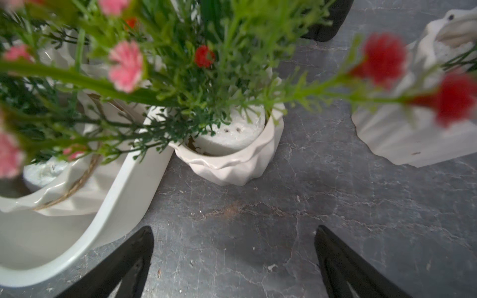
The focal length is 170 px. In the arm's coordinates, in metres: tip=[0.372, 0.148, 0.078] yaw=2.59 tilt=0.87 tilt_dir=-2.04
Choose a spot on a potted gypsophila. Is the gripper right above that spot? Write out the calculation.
Potted gypsophila: at (232, 163)
Where the gripper would land: (242, 233)
Offset right in the image ≈ -0.002 m
Offset up in the image ≈ 0.039 m
Image right, in the arm's axes = (cos(yaw), sin(yaw)) = (cos(2.59), sin(2.59)) = (-0.852, 0.524)
Image up, in the arm's axes = (-sin(yaw), cos(yaw)) = (-0.524, -0.852)
Move = offset right * image right + offset up * image up = -0.002 * (-0.852, 0.524) + 0.039 * (-0.524, -0.852) = (-0.019, -0.034) m
Goal = tip + move = (0.372, 0.148) + (-0.019, -0.034) = (0.353, 0.114) m
Distance to move = sqrt((-0.019)^2 + (-0.034)^2) = 0.039 m
Lined up (within 0.02 m)? 0.039 >= 0.02, so no
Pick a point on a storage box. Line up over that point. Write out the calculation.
Storage box: at (128, 186)
Where the gripper would land: (242, 233)
Offset right in the image ≈ -0.076 m
Offset up in the image ≈ 0.030 m
Image right, in the arm's axes = (cos(yaw), sin(yaw)) = (cos(2.59), sin(2.59)) = (-0.852, 0.524)
Image up, in the arm's axes = (-sin(yaw), cos(yaw)) = (-0.524, -0.852)
Move = offset right * image right + offset up * image up = -0.076 * (-0.852, 0.524) + 0.030 * (-0.524, -0.852) = (0.049, -0.065) m
Goal = tip + move = (0.372, 0.148) + (0.049, -0.065) = (0.421, 0.083) m
Distance to move = sqrt(0.049^2 + (-0.065)^2) = 0.081 m
Already lined up (within 0.02 m)? 0.081 >= 0.02, so no
